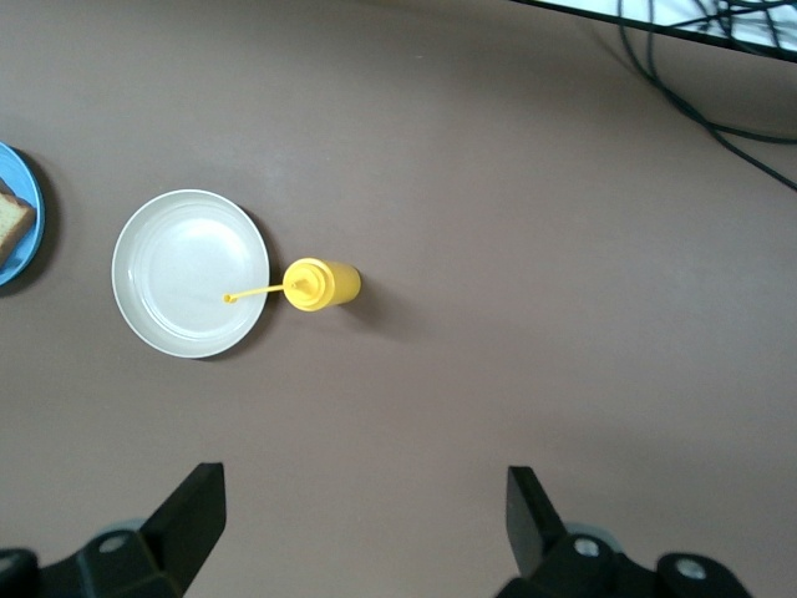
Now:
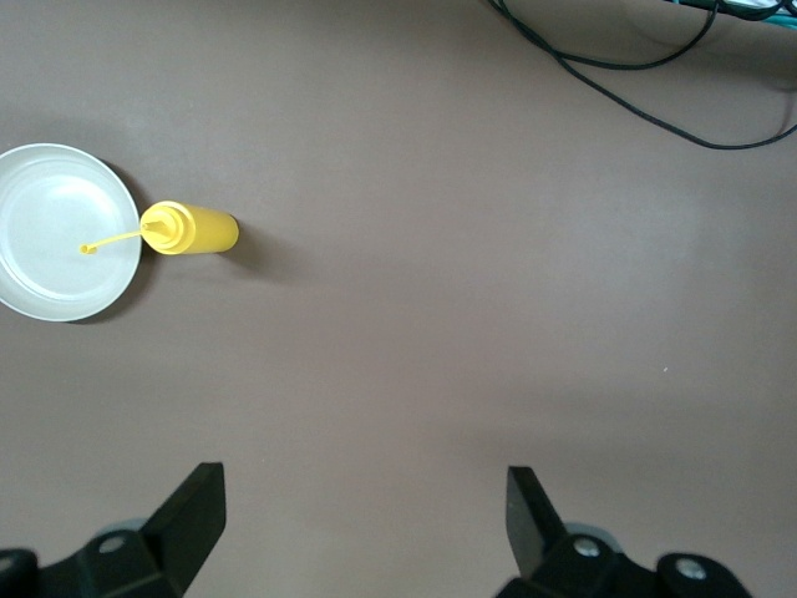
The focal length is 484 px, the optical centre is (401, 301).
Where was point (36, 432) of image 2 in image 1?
[148, 460]
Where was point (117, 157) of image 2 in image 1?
[254, 204]
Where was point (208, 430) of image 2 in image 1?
[309, 479]
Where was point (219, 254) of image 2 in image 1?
[340, 306]
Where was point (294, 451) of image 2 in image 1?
[392, 512]
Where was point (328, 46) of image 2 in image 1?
[467, 109]
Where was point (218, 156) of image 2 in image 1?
[349, 209]
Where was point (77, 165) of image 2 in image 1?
[218, 210]
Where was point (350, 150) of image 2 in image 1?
[480, 211]
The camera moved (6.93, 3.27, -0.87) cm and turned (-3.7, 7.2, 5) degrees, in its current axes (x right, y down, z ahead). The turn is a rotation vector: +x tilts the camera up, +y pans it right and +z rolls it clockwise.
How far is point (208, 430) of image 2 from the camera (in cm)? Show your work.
Same point in image 1: (309, 479)
Lens distortion: small
Without the rotation = (309, 479) rotated by (3.7, -7.2, -5) degrees = (262, 459)
Shift in x = 262 - 208 = 54 px
Pixels from centre = 262 - 401 = -139 px
Depth = (focal length · move right - pixels from centre · move ahead) / shift = (484 · 6.93 - (-139) · (-0.87)) / 54 = (3354.12 - 120.93) / 54 = 3233.19 / 54 = 59.9 cm
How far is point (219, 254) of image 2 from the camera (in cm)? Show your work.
Same point in image 1: (340, 306)
Lens distortion: small
Without the rotation = (340, 306) rotated by (3.7, -7.2, -5) degrees = (276, 283)
Shift in x = 276 - 219 = 57 px
Pixels from centre = 276 - 401 = -125 px
Depth = (focal length · move right - pixels from centre · move ahead) / shift = (484 · 6.93 - (-125) · (-0.87)) / 57 = (3354.12 - 108.75) / 57 = 3245.37 / 57 = 56.9 cm
